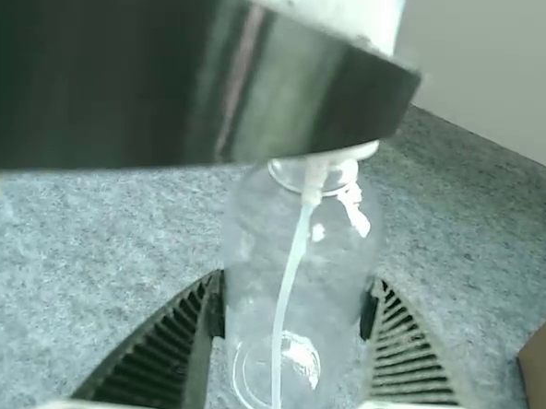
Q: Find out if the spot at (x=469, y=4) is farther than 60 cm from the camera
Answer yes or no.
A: No.
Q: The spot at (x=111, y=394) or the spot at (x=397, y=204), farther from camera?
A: The spot at (x=397, y=204).
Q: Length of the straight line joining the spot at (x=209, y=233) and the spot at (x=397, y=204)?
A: 15 cm.
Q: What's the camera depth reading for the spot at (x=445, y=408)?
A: 8 cm.
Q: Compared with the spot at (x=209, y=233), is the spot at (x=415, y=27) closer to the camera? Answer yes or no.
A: No.
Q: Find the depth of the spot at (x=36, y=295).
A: 22 cm.
